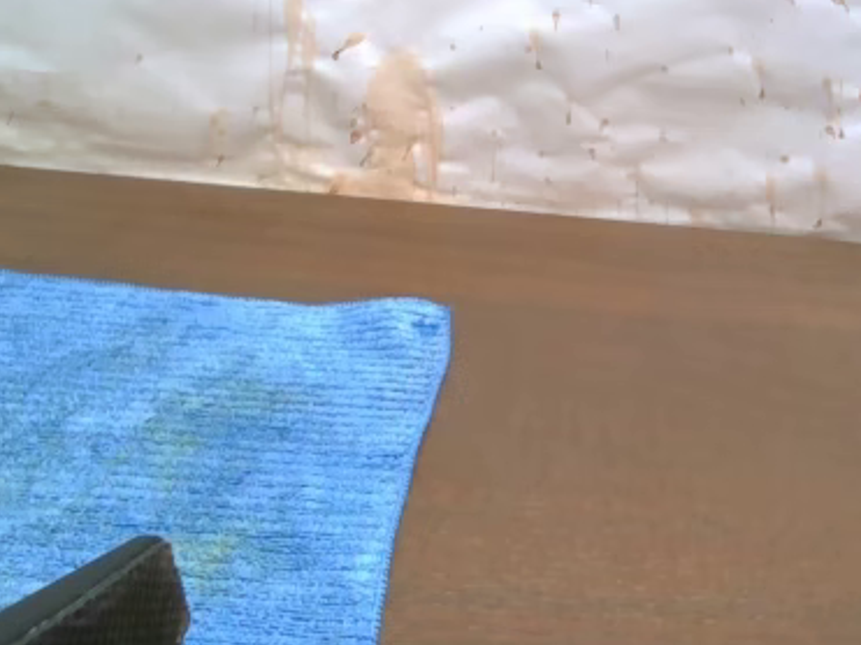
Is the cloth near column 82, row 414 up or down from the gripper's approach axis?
down
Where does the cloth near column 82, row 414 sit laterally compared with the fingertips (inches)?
9.0 left
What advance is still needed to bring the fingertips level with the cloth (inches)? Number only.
8.4
